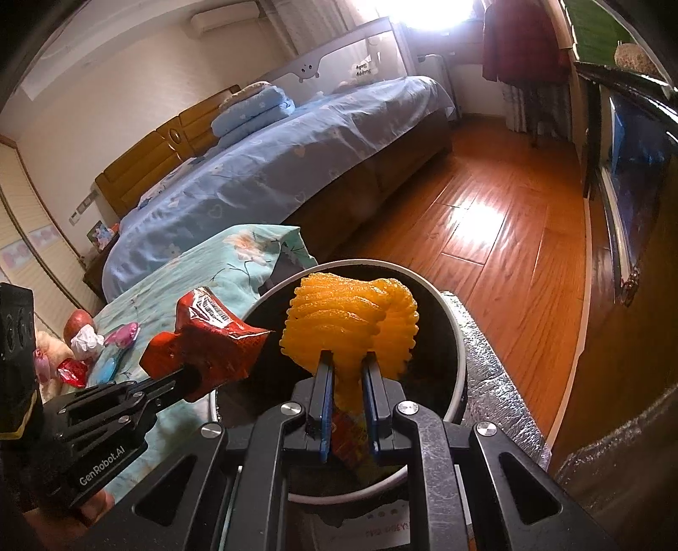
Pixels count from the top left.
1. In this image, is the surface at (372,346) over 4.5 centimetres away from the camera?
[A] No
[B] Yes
[B]
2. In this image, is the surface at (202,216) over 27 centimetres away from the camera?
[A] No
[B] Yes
[B]
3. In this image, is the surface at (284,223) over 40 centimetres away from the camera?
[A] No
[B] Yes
[B]
